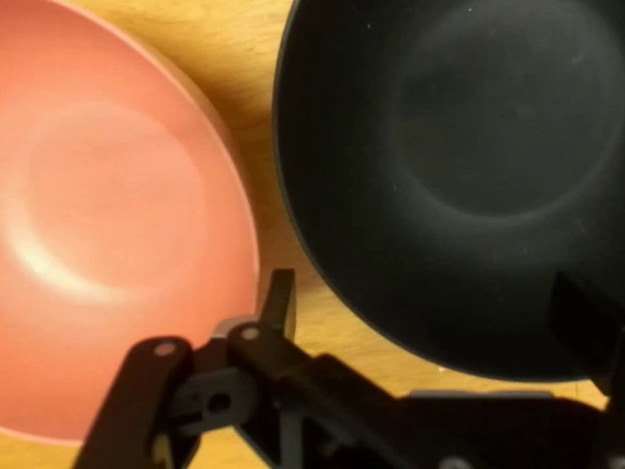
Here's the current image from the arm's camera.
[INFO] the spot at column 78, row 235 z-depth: 9.4 inches.
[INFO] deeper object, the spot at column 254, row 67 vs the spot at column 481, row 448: The spot at column 254, row 67.
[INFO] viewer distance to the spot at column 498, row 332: 7.2 inches.
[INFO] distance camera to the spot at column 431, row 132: 7.9 inches.
